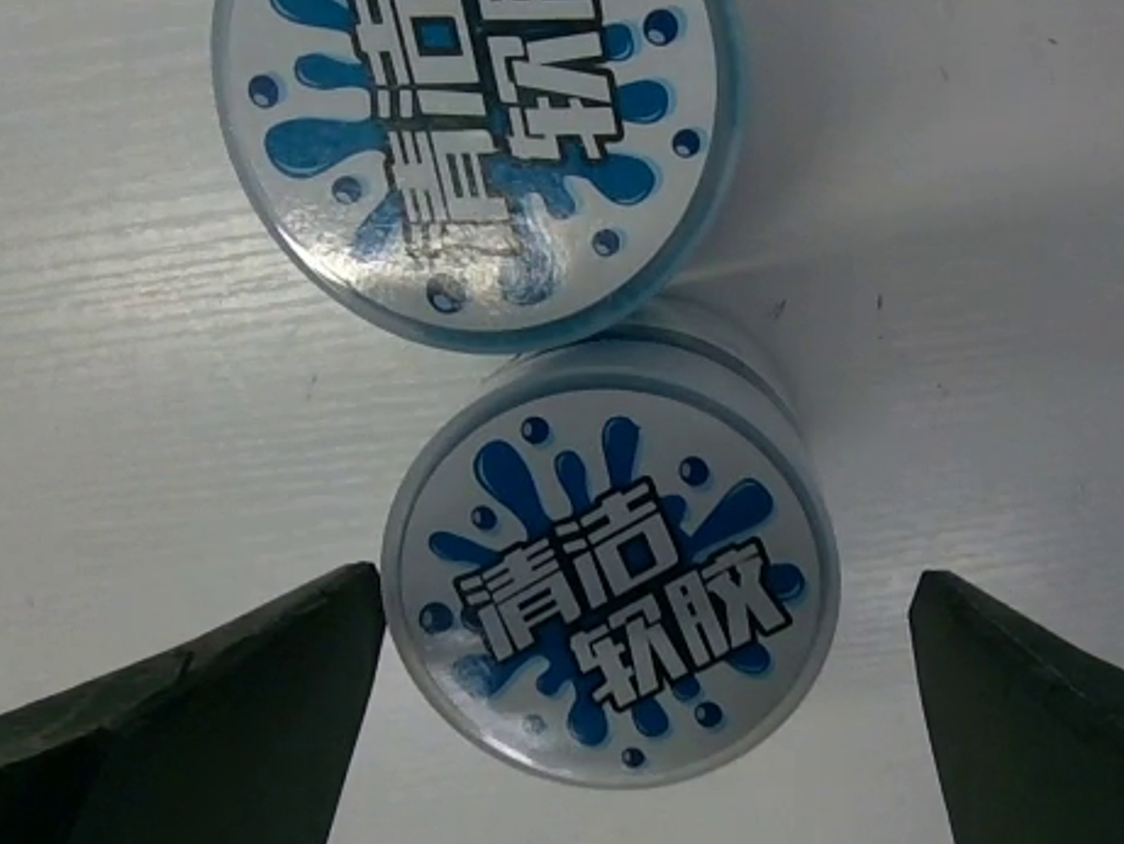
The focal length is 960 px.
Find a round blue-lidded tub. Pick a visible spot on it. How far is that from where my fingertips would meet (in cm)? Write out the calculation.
Where the fingertips would meet: at (641, 592), depth ~ 14.9 cm
Round blue-lidded tub: at (476, 86), depth ~ 11.2 cm
Forward = object depth - fingertip depth = 11.2 - 14.9 = -3.7 cm
Right of the fingertips ~ -1.8 cm
Down from the fingertips ~ -6.4 cm
Straight-line distance = sqrt(forward**2 + right**2 + down**2) = sqrt((-3.7)**2 + (-1.8)**2 + (-6.4)**2) = 7.6 cm
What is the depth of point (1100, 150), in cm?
17.7
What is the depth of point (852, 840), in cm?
22.4
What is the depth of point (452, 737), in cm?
21.9
